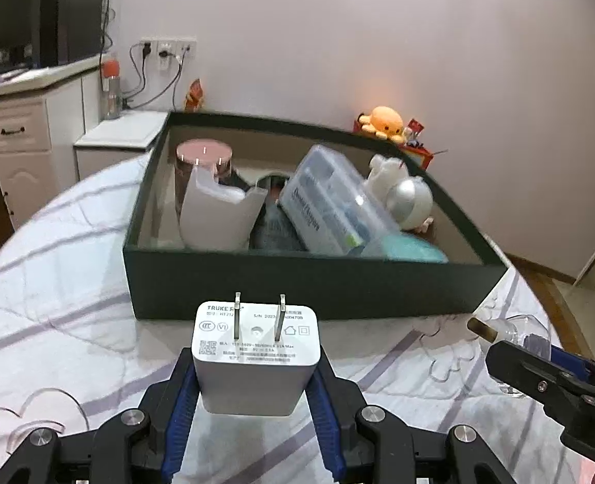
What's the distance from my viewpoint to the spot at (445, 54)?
1180 mm.
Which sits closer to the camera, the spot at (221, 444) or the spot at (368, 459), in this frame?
The spot at (368, 459).
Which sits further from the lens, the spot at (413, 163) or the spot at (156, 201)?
The spot at (413, 163).
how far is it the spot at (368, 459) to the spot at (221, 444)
89 mm.
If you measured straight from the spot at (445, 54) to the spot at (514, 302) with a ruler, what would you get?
1379 mm.
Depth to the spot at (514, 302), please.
286 mm.
